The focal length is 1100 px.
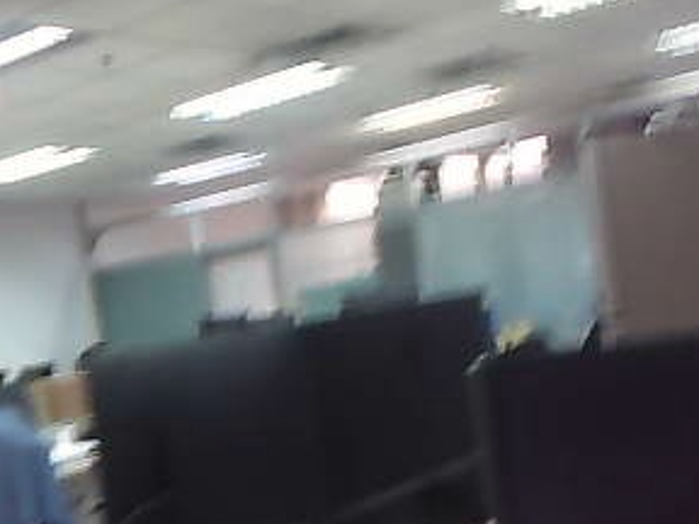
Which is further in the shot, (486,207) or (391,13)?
(486,207)

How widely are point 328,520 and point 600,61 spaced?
5.44 metres

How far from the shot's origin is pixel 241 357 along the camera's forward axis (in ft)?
4.11

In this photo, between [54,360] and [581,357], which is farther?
[54,360]

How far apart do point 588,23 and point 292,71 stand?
1.47 metres

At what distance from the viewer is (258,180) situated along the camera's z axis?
6302mm

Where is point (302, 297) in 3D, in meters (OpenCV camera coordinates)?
(-0.259, 0.193, 6.087)

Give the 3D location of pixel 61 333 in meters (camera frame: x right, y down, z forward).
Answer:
(-1.632, 0.402, 6.119)

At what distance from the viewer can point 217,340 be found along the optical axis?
1.23 meters

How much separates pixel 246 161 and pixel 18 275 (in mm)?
1483

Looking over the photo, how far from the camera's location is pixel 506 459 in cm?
133.8

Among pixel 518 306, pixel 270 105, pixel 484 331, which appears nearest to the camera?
pixel 484 331

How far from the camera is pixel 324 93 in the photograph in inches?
247.32

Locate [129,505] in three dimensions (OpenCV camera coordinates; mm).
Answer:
(-233, 260, 1144)

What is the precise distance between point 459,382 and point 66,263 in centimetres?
498.7

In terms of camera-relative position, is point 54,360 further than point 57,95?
Yes

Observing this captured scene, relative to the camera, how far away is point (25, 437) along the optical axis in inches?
140.58

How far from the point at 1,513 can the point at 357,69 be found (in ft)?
10.50

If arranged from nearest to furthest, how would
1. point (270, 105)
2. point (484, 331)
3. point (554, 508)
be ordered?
point (554, 508)
point (484, 331)
point (270, 105)

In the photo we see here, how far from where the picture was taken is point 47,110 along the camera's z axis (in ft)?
18.45

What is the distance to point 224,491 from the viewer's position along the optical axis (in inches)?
47.55

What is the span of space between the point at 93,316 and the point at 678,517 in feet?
16.55

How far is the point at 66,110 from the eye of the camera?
567.5cm
